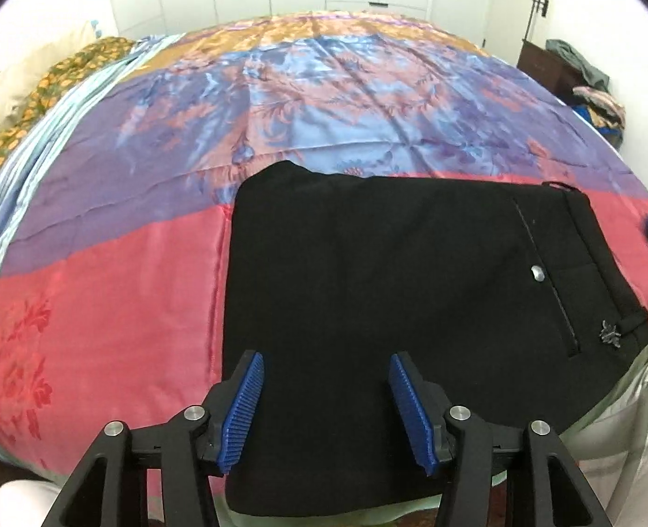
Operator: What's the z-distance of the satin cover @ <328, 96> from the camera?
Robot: 38.8 cm
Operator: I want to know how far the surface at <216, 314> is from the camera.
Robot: 19.5 cm
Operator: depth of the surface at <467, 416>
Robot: 6.6 cm
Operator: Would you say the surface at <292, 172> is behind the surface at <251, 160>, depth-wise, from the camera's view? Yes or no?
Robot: no
